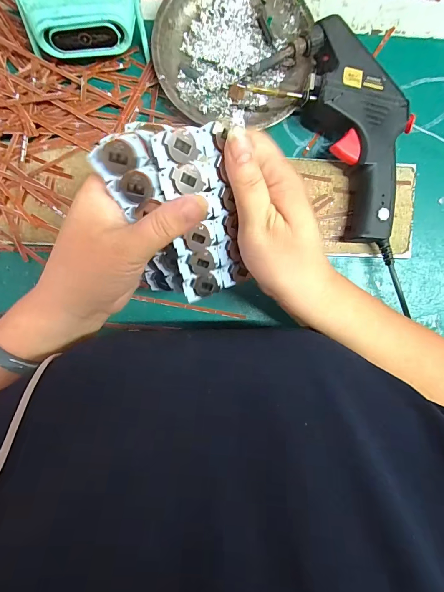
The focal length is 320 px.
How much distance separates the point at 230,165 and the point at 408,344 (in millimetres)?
176

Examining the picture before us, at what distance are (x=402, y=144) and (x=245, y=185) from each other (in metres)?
0.226

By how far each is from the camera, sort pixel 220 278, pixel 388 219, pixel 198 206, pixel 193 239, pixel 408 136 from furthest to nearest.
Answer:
pixel 408 136 → pixel 388 219 → pixel 220 278 → pixel 193 239 → pixel 198 206

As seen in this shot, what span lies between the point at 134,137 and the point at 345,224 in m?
0.214

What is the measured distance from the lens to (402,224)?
313mm

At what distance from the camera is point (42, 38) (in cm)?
26.0

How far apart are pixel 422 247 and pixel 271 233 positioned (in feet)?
0.704

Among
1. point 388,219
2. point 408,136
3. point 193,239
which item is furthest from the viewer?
point 408,136

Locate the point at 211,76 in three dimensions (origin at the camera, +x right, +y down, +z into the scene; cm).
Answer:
(-0.9, -20.1, 29.7)

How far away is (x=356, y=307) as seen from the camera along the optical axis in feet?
0.744

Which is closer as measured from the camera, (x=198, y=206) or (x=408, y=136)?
(x=198, y=206)

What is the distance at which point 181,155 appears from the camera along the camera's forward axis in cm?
18.0

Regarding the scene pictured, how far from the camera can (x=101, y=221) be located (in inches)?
7.60

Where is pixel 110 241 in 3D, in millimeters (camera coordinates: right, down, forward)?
(-66, -32, 191)

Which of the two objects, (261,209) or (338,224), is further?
(338,224)

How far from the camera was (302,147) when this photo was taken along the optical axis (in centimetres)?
31.4

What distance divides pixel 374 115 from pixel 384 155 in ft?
0.113

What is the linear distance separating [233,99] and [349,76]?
10.0cm

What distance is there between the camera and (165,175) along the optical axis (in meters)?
0.183

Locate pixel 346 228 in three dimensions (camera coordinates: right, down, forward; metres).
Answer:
(0.117, -0.063, 0.305)

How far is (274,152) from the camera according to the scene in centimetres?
20.1

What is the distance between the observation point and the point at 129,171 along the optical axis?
180mm

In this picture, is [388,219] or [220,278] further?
[388,219]
